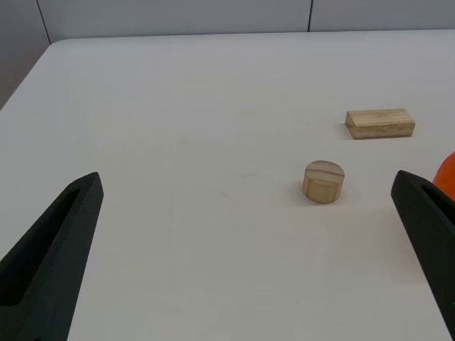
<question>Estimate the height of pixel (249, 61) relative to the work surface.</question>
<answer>0.0cm</answer>
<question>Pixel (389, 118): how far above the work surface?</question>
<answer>1.5cm</answer>
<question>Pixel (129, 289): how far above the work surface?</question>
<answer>0.0cm</answer>
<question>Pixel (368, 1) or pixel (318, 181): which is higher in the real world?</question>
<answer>pixel (368, 1)</answer>
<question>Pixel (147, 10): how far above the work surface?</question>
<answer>3.6cm</answer>
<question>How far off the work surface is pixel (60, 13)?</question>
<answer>3.7cm</answer>
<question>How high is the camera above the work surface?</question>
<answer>22.2cm</answer>
